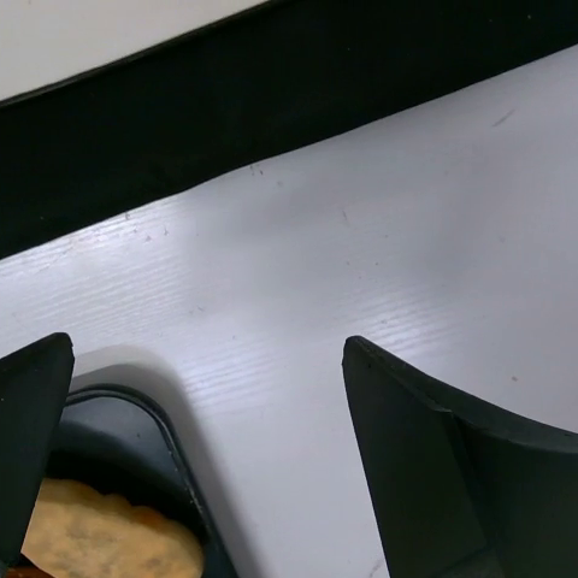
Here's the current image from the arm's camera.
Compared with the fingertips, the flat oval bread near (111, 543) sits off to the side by 0.06 metres to the left.
